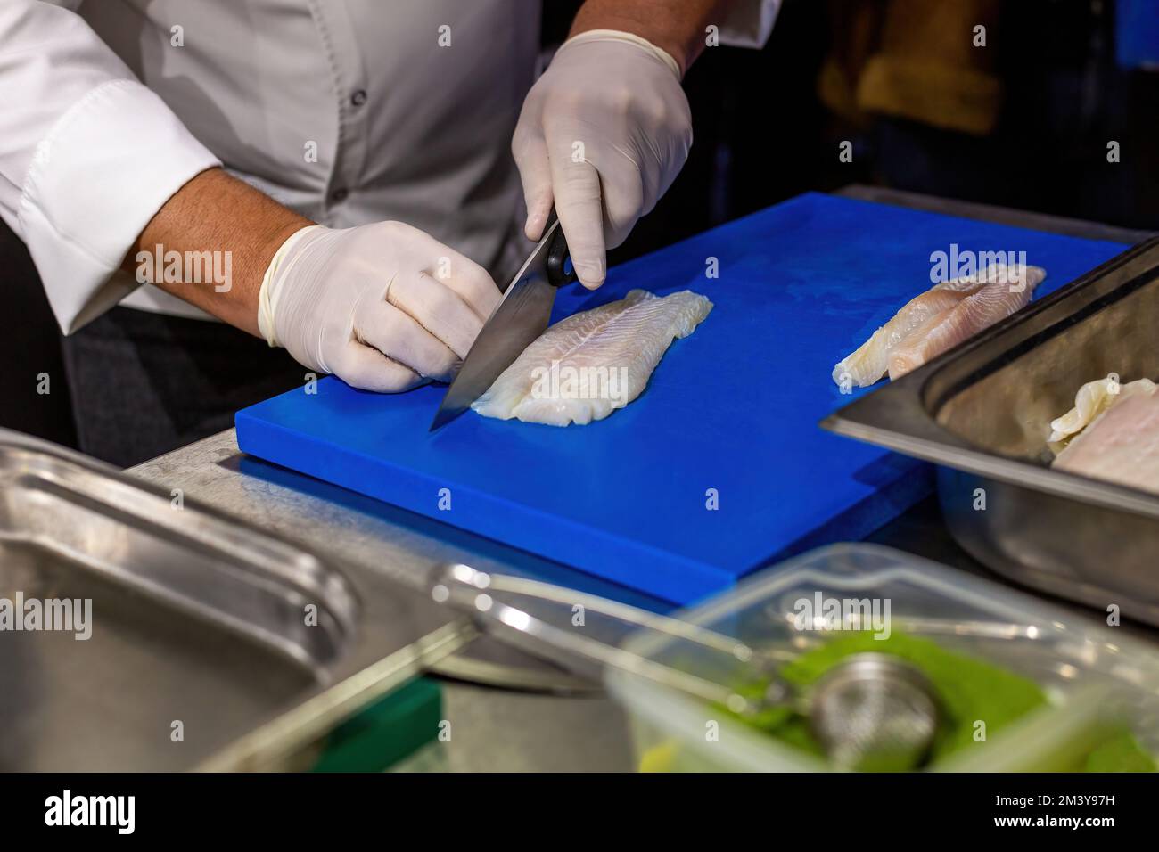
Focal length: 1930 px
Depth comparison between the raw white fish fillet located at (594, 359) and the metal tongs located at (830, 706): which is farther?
The raw white fish fillet

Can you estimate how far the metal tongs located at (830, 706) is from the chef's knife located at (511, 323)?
0.48 metres

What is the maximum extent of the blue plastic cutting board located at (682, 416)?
0.56 metres

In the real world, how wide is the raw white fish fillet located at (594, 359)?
0.07 metres

